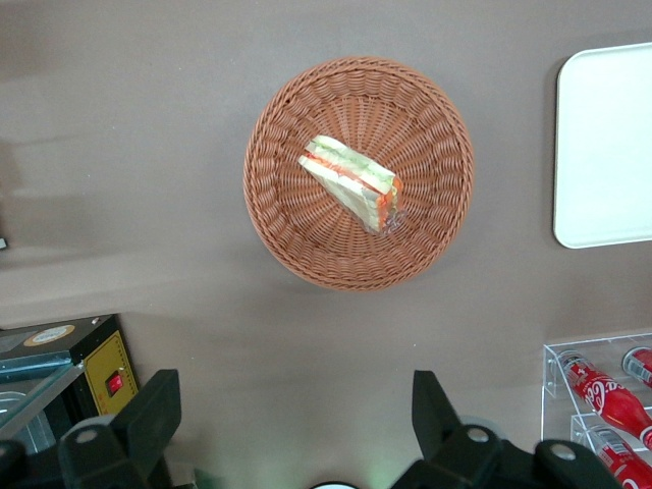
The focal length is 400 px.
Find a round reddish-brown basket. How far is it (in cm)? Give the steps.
Position in the image: (275, 234)
Edges: (358, 57), (358, 290)
Apparent size = 290 − 57 = 233 px
Real size ≈ 29.1 cm
Depth = focal length × real size ÷ apparent size = 400 × 29.1 ÷ 233 = 50.0 cm
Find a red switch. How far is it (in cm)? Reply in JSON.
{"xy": [115, 385], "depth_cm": 55.9}
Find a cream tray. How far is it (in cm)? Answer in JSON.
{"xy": [606, 153], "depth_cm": 54.7}
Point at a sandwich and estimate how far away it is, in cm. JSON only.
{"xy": [351, 182], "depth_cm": 44.9}
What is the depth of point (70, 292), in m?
0.594
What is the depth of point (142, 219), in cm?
56.8
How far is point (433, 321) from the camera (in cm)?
61.0
